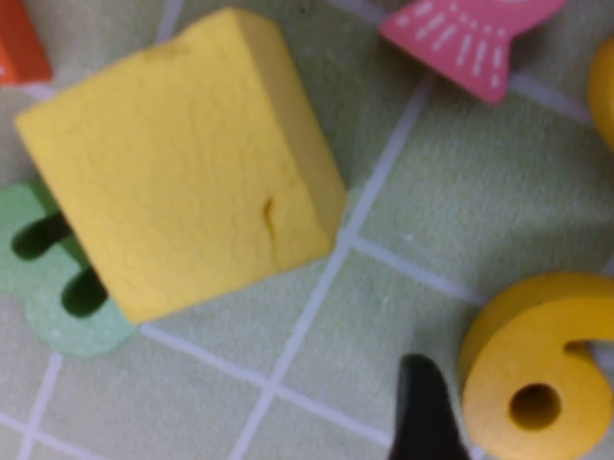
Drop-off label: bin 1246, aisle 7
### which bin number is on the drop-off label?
bin 1246

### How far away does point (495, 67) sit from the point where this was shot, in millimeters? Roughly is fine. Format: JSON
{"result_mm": 96}

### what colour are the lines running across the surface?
The lines are a pale lavender-white.

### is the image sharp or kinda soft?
It's fairly soft and grainy, with the dark tip at the bottom edge especially blurry.

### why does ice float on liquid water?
Ice is less dense than liquid water because its molecules lock into a more open structure when it freezes.

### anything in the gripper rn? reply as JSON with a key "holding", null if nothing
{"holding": null}

